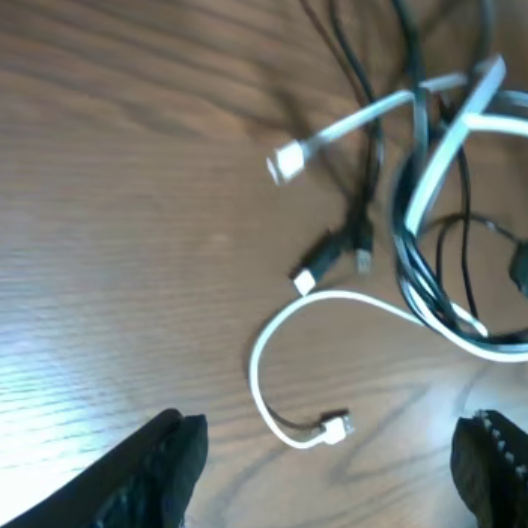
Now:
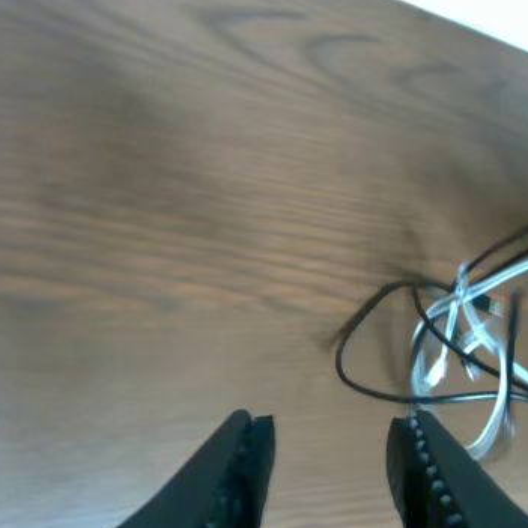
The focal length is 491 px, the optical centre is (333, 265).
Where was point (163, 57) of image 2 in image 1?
out of view
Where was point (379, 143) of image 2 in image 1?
out of view
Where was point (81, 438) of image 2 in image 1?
out of view
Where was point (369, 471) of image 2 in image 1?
[275, 354]
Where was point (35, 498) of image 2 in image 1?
out of view
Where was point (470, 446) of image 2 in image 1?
[399, 320]
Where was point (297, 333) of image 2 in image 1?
[184, 167]
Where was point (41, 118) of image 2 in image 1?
out of view
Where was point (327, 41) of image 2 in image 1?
out of view
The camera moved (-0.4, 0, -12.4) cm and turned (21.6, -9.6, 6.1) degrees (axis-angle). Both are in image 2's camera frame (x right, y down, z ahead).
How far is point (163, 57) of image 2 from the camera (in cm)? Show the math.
In image 1: out of view, so can't triangulate
Depth ≈ 38.0 cm
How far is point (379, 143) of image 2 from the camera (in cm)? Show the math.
In image 1: out of view, so can't triangulate
Depth ≈ 47.2 cm
